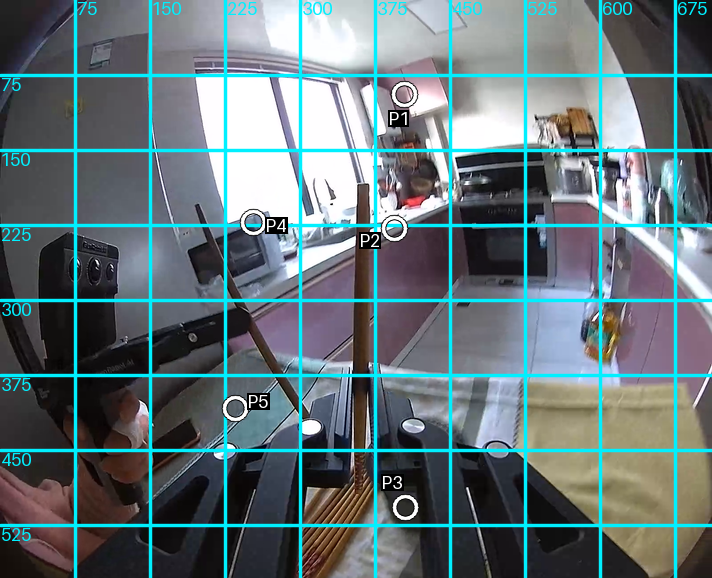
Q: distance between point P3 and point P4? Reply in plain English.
It comes to 1008 millimeters.

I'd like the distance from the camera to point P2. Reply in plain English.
1461 millimeters.

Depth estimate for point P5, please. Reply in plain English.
Estimated at 461 millimeters.

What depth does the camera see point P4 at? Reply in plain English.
945 millimeters, roughly.

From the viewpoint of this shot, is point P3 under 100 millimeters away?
no

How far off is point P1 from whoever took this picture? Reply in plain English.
About 2053 millimeters from the camera.

